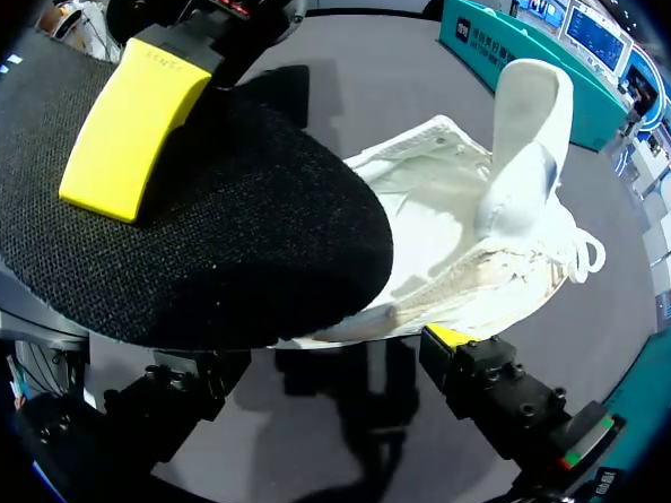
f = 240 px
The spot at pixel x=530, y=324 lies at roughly 15.5cm from the camera.
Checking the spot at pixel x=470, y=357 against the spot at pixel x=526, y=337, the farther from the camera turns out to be the spot at pixel x=526, y=337.
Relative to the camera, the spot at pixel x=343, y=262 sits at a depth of 7.9cm.
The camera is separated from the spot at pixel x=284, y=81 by 29.7cm.
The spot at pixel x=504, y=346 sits 7.2cm from the camera.
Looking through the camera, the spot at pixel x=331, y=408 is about 14.9cm away.
